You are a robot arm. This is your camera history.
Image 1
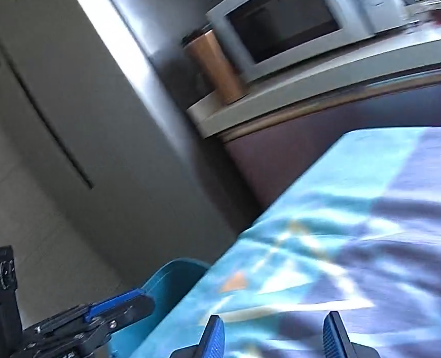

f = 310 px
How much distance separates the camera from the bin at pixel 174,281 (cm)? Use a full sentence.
The bin at pixel 174,281 appears at a camera distance of 52.9 centimetres.
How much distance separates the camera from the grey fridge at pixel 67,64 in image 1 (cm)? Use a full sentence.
In camera coordinates, the grey fridge at pixel 67,64 in image 1 has a depth of 74.0 centimetres.
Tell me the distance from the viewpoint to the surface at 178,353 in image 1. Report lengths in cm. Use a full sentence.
The estimated depth of the surface at 178,353 in image 1 from the camera is 8.6 centimetres.
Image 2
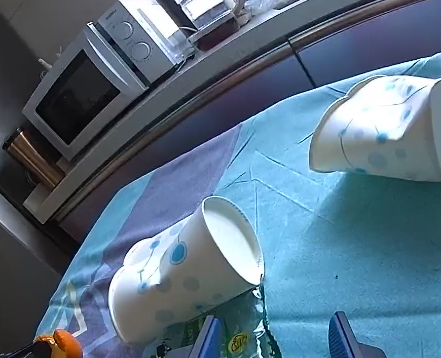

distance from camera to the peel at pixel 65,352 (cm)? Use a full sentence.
From where the picture was taken, the peel at pixel 65,352 is about 18.9 centimetres away.
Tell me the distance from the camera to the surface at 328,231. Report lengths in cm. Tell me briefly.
The surface at 328,231 sits 16.4 centimetres from the camera.
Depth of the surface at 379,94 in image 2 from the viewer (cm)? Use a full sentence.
The camera is separated from the surface at 379,94 in image 2 by 16.6 centimetres.
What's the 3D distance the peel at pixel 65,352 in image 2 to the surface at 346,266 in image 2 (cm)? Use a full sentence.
The actual distance between the peel at pixel 65,352 in image 2 and the surface at 346,266 in image 2 is close to 20.9 centimetres.
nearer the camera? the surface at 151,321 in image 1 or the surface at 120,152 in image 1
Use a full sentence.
Weighing the surface at 151,321 in image 1 against the surface at 120,152 in image 1 for camera distance, the nearer is the surface at 151,321 in image 1.
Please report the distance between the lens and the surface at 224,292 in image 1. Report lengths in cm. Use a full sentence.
The distance between the camera and the surface at 224,292 in image 1 comes out to 28.0 centimetres.
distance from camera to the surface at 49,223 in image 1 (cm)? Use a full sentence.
The surface at 49,223 in image 1 appears at a camera distance of 133.1 centimetres.
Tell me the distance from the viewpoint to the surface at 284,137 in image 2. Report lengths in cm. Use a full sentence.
The surface at 284,137 in image 2 is at a depth of 28.1 centimetres.
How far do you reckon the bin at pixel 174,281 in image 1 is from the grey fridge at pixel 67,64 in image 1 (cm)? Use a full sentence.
The Euclidean distance from the bin at pixel 174,281 in image 1 to the grey fridge at pixel 67,64 in image 1 measures 64.4 centimetres.
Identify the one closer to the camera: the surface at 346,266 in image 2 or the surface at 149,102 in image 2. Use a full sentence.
In the comparison between the surface at 346,266 in image 2 and the surface at 149,102 in image 2, the closer to the camera is the surface at 346,266 in image 2.
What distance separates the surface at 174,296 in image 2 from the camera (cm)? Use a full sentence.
The picture puts the surface at 174,296 in image 2 at a depth of 14.6 centimetres.
